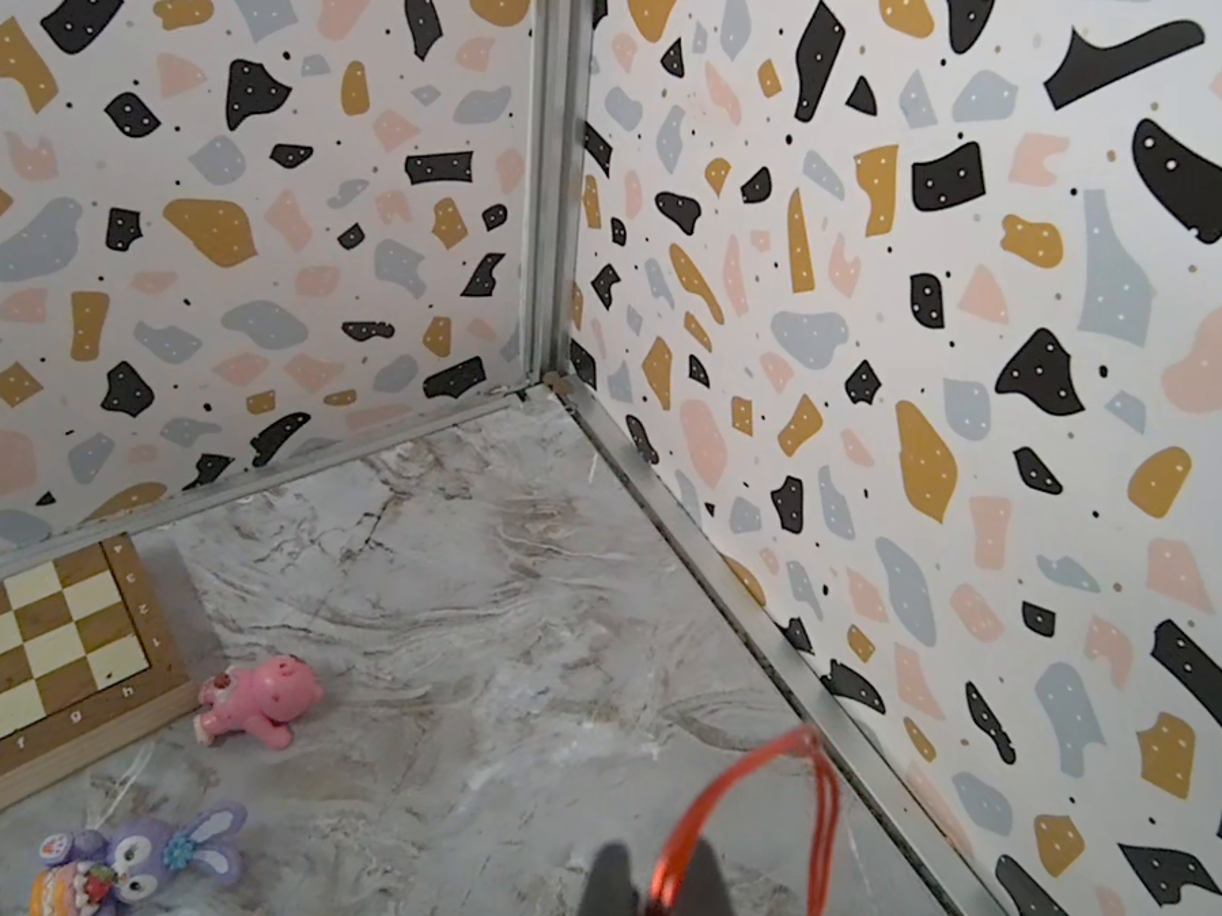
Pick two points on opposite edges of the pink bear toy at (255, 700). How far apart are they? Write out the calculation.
True span ~ 6.3 cm
Edges: (199, 699), (315, 703)
Span in pixels = sqrt((315 - 199)**2 + (703 - 699)**2) = 116 px
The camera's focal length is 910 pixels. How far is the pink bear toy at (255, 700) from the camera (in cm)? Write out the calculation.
Depth = focal length * true span / span in pixels = 910 * 6.3 / 116 = 49.4 cm
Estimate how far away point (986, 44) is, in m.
0.404
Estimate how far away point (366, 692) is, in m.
0.554
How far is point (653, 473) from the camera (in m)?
0.737
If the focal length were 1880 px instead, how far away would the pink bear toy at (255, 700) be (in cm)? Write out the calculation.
Depth = focal length * true span / span in pixels = 1880 * 6.3 / 116 = 102.1 cm
